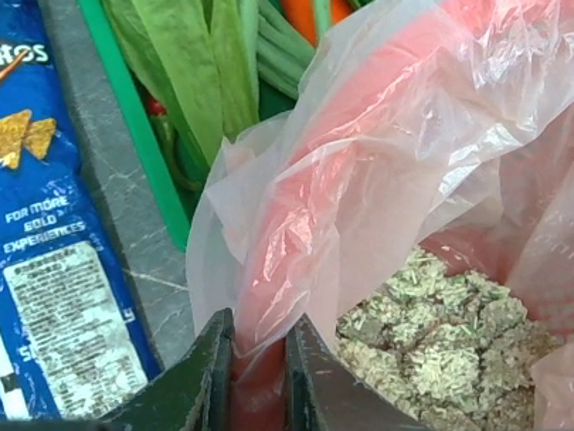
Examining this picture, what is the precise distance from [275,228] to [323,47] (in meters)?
0.06

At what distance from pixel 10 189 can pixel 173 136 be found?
9.9cm

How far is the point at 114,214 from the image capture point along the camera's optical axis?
13.71 inches

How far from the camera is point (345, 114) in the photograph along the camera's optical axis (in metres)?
0.14

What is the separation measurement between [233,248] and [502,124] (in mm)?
97

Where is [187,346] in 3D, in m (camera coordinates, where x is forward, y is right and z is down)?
(0.338, -0.062, 0.081)

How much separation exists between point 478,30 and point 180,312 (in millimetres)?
247

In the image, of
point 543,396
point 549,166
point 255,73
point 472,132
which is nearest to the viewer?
point 472,132

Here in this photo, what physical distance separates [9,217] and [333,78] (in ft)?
0.76

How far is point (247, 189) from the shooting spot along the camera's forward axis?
0.483 feet

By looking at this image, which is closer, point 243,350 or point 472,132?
point 243,350

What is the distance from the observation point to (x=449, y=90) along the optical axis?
0.527ft

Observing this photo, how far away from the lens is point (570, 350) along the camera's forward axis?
0.29 meters

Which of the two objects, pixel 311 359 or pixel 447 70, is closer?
pixel 311 359

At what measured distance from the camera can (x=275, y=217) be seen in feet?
0.43

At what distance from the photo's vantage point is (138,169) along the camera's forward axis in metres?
0.36

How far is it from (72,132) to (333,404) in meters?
0.29

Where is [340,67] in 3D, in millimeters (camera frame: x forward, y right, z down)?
(144, 14, -37)

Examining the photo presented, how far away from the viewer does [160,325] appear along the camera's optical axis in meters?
0.34

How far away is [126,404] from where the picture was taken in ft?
0.27

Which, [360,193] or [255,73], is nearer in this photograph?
[360,193]

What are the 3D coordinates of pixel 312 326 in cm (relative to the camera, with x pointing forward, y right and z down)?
(12.9, 0.6, 2.6)

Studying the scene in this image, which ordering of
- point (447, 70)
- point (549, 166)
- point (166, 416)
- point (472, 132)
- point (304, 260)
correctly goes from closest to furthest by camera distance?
1. point (166, 416)
2. point (304, 260)
3. point (447, 70)
4. point (472, 132)
5. point (549, 166)
